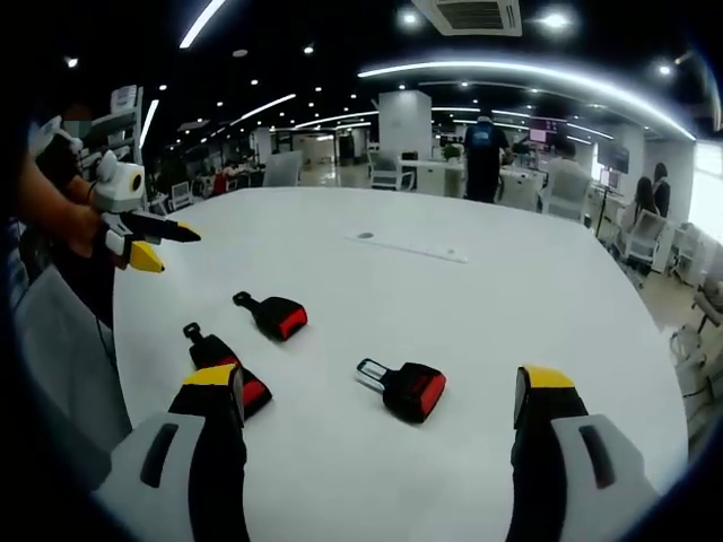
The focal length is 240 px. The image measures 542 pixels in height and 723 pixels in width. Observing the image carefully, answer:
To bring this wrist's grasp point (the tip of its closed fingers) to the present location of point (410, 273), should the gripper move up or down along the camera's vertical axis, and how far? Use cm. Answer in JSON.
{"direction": "up", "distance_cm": 4.8}

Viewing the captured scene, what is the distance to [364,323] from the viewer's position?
0.311 meters

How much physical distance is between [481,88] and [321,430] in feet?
20.847

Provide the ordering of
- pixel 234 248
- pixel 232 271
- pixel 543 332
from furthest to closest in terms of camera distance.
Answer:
1. pixel 234 248
2. pixel 232 271
3. pixel 543 332

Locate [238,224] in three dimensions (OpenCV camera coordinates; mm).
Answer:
(-479, -156, 781)

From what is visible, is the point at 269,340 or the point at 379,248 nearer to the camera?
the point at 269,340

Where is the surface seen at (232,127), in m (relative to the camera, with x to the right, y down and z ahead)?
(-3.829, -3.912, 5.056)

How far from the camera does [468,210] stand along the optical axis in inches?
31.39

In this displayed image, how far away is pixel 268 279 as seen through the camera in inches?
16.67

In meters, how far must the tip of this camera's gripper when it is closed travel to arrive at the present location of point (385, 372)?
0.106

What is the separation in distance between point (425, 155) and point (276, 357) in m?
5.604

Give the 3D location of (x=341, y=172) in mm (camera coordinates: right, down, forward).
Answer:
(-646, -2267, 5420)

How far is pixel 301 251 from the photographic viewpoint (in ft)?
1.742

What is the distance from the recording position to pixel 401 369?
0.696ft

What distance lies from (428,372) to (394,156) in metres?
3.361

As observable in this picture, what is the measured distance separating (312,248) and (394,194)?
0.626 metres

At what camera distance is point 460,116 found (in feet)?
16.517

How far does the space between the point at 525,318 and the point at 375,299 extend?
232 mm

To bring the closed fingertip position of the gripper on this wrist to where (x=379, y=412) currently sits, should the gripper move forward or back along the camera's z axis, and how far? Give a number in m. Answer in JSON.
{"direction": "forward", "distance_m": 0.069}

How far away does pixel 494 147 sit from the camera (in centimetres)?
223.9

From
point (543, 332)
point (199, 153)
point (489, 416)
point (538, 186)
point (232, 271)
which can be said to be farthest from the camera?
point (199, 153)

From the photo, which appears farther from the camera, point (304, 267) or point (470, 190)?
point (470, 190)

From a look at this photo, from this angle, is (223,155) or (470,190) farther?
(223,155)

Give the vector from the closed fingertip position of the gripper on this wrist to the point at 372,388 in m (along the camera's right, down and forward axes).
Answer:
(0.000, 0.063, 0.094)

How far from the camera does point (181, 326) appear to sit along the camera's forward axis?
29.4 cm

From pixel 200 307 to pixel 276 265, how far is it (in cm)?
18.2

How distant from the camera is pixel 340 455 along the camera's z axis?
6.08 inches
